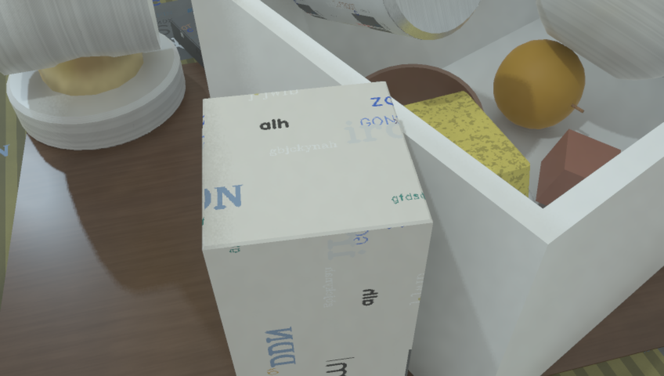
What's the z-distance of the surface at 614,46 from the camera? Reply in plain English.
The camera's distance to the surface at 614,46 comes out to 390 millimeters.
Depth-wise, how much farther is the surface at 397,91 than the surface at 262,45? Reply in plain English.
Subtracting the depth of the surface at 262,45 from that of the surface at 397,91 gives 116 millimeters.
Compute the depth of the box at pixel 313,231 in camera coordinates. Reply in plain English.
The box at pixel 313,231 lies at roughly 183 millimeters from the camera.
